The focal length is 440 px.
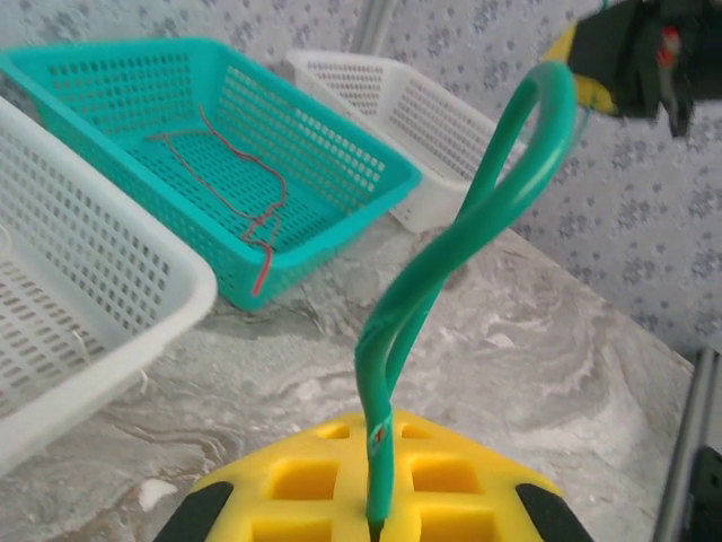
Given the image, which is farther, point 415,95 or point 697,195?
point 415,95

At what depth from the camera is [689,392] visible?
546 millimetres

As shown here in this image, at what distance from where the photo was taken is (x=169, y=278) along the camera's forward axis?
0.975 feet

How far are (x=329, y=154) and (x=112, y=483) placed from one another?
0.394 metres

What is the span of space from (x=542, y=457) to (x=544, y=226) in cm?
42.6

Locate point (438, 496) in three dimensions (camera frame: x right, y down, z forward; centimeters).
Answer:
(1.0, 3.1, 6.1)

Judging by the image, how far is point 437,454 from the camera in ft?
0.235

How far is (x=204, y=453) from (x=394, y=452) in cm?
28.4

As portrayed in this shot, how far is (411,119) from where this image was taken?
0.774 metres

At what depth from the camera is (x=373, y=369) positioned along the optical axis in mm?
63

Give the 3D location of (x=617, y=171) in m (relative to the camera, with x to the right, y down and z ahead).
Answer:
(0.359, -0.144, 0.628)

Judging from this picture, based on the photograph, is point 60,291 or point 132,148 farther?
point 132,148

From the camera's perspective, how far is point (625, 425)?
462 millimetres

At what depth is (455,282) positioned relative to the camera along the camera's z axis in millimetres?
542

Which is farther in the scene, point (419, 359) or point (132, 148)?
point (132, 148)

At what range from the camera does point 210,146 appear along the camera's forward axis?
1.884 feet

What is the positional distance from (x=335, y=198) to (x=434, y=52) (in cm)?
37.1
